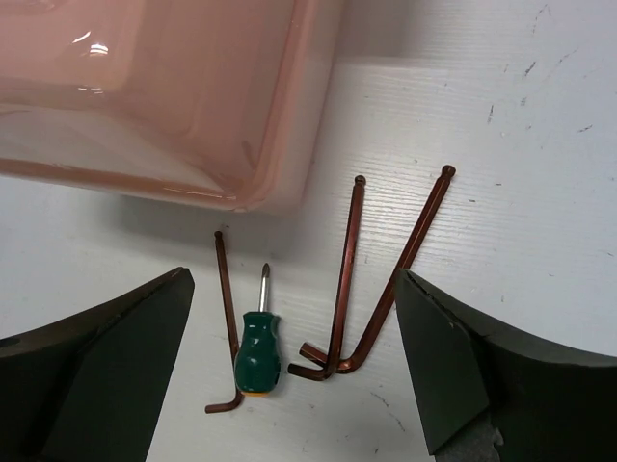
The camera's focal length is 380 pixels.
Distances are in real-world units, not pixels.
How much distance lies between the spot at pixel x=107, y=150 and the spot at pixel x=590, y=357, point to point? approx 18.4 centimetres
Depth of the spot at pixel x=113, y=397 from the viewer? 9.1 centimetres or so.
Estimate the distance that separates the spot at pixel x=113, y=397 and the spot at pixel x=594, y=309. About 28.8 centimetres apart.
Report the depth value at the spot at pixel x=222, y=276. 31.5 centimetres.
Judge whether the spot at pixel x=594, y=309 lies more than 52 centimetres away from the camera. No.
